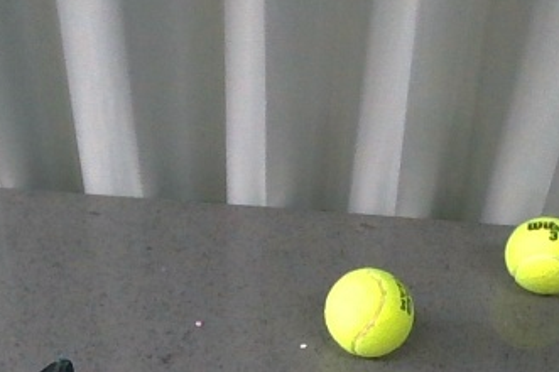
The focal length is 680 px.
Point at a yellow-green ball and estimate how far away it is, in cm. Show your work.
Pixel: (546, 254)
Edges: (546, 217), (546, 293)
Size in pixels = 293 - 217 = 76 px
Physical size ≈ 6.8 cm
Distance = focal length × physical size / size in pixels = 680 × 6.8 / 76 = 60.8 cm
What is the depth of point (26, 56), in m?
0.676
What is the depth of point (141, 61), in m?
0.651
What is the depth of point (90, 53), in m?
0.641
